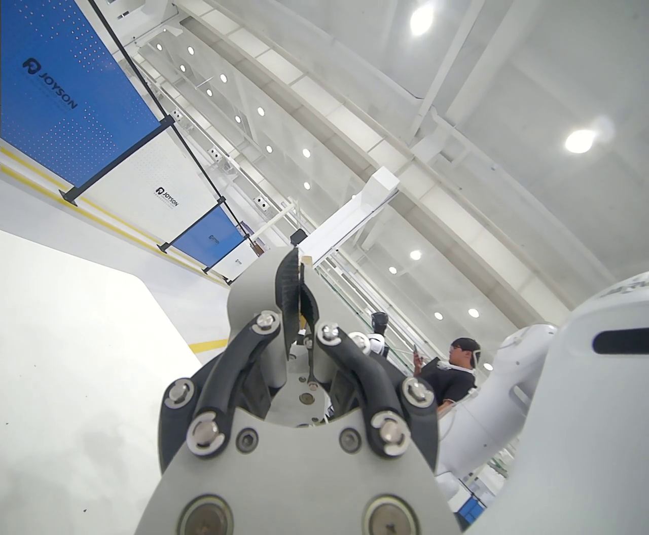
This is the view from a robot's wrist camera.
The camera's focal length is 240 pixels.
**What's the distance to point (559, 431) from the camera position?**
0.22 metres.

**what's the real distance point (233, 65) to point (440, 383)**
8.61 metres.

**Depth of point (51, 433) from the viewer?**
0.22 metres.

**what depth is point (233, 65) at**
6.45 metres.

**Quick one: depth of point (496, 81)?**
3.77 metres.

